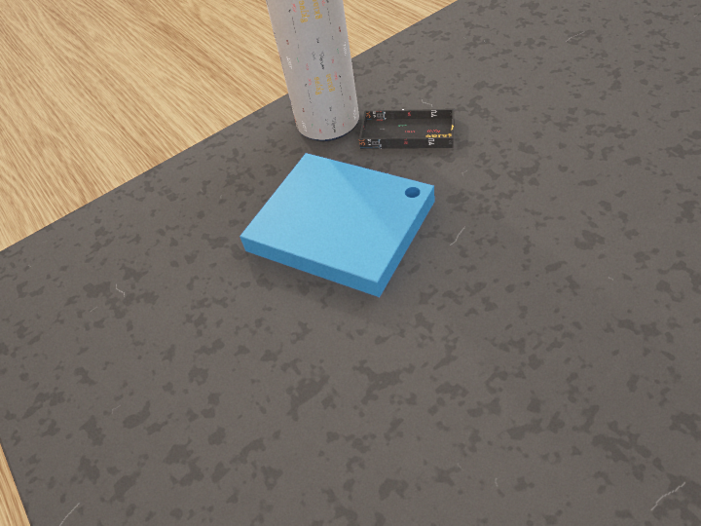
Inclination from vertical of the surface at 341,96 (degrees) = 0
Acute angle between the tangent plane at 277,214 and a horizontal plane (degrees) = 0
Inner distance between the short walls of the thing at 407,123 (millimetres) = 70
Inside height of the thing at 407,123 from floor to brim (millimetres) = 8
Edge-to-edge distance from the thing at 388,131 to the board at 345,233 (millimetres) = 34
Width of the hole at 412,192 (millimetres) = 11
